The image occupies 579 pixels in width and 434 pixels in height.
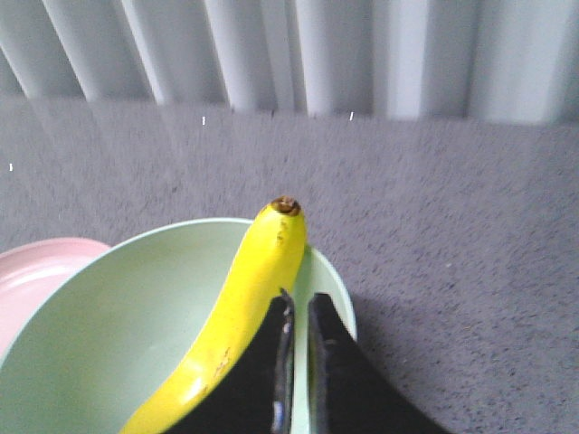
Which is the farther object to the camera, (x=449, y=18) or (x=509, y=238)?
(x=449, y=18)

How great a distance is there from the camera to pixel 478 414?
0.28m

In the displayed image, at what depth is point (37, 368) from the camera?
26.2cm

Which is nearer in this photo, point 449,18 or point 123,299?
point 123,299

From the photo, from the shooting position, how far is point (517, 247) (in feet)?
1.28

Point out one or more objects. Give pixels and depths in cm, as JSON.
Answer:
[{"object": "pink plate", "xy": [27, 272], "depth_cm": 43.1}, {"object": "banana", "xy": [254, 281], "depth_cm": 27.3}]

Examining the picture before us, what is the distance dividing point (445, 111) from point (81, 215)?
1.540ft

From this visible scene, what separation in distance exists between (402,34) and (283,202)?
0.36 meters

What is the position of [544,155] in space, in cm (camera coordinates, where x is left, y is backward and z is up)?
(-27.3, -48.6, 5.7)

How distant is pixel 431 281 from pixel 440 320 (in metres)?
0.04

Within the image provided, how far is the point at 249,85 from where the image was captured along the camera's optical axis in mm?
653

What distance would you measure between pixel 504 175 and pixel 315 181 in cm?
20.0

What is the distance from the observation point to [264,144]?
1.918 ft

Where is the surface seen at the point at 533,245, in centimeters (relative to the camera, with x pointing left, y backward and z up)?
(-20.9, -38.8, -3.3)

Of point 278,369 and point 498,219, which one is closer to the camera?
point 278,369

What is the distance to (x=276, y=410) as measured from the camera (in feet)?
0.22

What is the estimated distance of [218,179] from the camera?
53.4 centimetres

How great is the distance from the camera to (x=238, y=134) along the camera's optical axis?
613 mm
